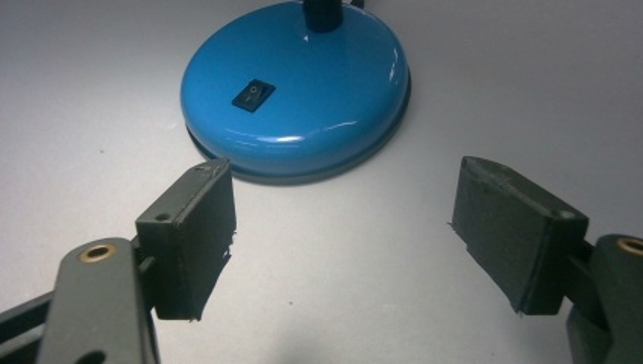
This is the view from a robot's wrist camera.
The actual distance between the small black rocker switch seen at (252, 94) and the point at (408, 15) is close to 0.142 metres.
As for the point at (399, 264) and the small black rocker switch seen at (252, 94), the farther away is the small black rocker switch seen at (252, 94).
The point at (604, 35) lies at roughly 0.213 metres from the camera.
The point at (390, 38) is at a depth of 0.195 metres.
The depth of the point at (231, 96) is 0.183 metres.
